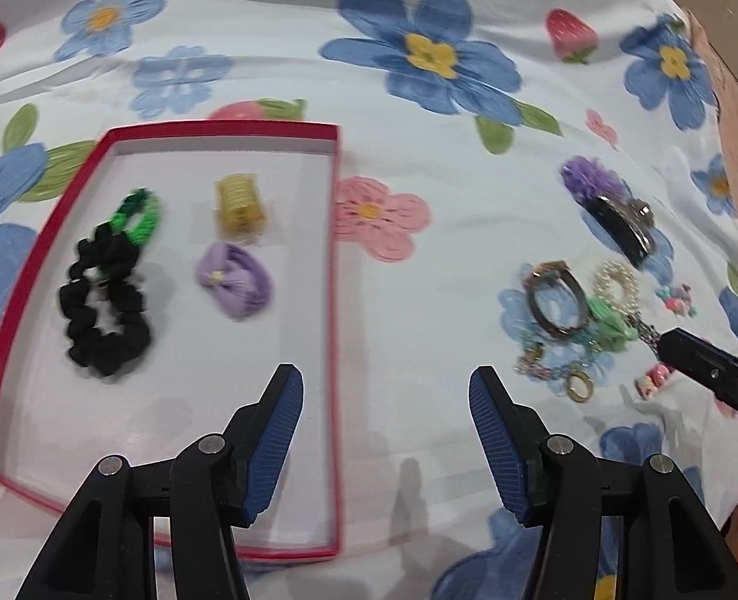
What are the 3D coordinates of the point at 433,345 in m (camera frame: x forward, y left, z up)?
(0.219, -0.039, -0.028)

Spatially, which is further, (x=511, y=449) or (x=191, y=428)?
(x=191, y=428)

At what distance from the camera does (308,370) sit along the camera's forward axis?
0.635 ft

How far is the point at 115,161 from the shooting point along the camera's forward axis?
248 mm

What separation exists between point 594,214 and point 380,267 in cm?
26.7

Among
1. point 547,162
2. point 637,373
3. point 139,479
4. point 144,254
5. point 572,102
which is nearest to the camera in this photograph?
point 139,479

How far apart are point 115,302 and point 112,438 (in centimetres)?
7.5

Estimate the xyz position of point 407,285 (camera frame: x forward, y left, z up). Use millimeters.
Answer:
(237, -25, 10)

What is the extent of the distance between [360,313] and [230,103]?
0.778ft

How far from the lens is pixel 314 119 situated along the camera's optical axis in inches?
11.62

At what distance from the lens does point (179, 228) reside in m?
0.228

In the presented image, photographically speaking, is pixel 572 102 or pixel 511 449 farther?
pixel 572 102

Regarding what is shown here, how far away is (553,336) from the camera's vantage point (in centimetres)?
24.2

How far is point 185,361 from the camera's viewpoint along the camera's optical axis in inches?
7.23

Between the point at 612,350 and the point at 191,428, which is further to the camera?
the point at 612,350

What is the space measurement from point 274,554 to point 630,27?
83.5cm

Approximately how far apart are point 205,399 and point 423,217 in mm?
196

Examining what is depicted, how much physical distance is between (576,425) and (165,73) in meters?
0.481

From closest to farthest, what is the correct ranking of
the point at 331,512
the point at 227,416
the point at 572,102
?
the point at 331,512, the point at 227,416, the point at 572,102

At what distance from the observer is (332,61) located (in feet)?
1.121

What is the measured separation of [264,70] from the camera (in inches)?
12.32

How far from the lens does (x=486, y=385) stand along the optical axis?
9.7 cm

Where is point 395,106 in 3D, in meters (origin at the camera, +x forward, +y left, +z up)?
(0.328, -0.025, 0.190)
